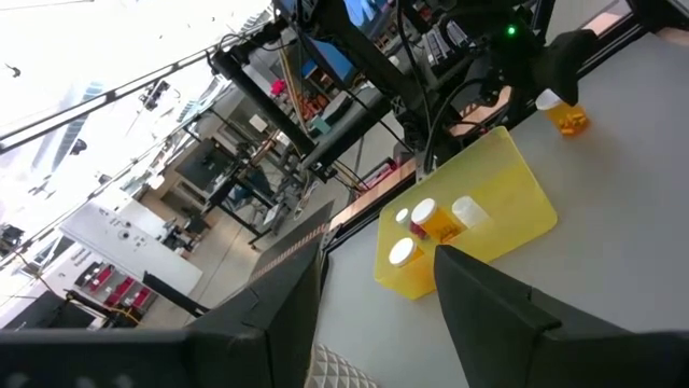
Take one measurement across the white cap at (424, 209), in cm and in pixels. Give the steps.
Actual size ~ 4.4 cm
Edge pixels: (413, 221), (433, 201)
Size in pixels = sqrt((433 - 413)**2 + (221 - 201)**2) = 28 px
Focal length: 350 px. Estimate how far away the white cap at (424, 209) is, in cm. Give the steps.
Distance from the camera = focal length * actual size / size in pixels = 350 * 4.4 / 28 = 55.0 cm
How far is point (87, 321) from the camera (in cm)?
273.4
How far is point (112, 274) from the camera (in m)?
4.630
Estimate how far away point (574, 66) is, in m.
0.385
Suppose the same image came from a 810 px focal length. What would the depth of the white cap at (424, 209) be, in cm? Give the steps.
Distance from the camera = focal length * actual size / size in pixels = 810 * 4.4 / 28 = 127.3 cm
